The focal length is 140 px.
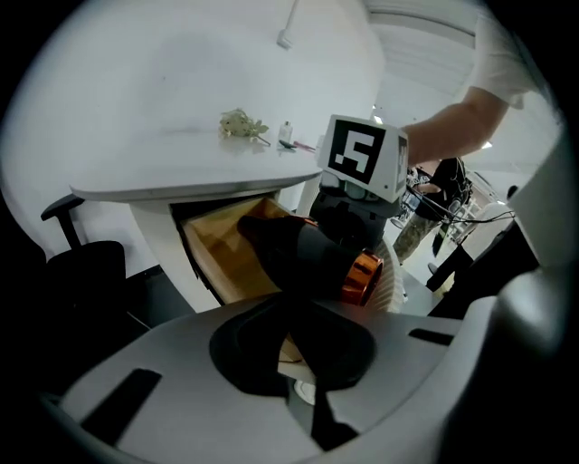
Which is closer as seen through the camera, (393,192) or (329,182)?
(393,192)

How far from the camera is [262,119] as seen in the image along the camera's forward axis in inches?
23.46

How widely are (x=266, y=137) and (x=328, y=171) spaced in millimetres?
727

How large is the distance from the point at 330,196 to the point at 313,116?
103.8cm

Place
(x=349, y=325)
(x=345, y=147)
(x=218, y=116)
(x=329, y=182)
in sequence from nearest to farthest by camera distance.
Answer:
(x=349, y=325), (x=345, y=147), (x=329, y=182), (x=218, y=116)

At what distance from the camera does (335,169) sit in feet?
0.46

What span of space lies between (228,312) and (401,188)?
193 millimetres

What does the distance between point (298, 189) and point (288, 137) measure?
0.38m

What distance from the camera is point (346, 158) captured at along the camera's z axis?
125 millimetres

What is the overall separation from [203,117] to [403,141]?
671mm

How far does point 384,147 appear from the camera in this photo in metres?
0.10

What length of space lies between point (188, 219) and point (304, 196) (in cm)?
71.0

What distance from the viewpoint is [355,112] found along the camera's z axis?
1.16 metres

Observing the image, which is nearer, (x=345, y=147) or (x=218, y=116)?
(x=345, y=147)

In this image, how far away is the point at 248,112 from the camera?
0.52 meters

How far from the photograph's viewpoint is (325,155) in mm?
142

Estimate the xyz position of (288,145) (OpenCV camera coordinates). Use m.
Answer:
(-0.005, -0.232, 0.334)

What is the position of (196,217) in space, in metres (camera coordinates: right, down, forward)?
(-0.177, -0.027, 0.230)

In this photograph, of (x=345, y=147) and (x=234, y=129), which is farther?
(x=234, y=129)

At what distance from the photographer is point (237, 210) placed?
296mm

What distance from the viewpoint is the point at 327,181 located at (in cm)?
15.7

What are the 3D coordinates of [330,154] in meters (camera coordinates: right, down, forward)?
(0.045, -0.085, 0.137)

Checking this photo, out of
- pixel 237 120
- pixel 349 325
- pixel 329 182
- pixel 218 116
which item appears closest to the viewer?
pixel 349 325
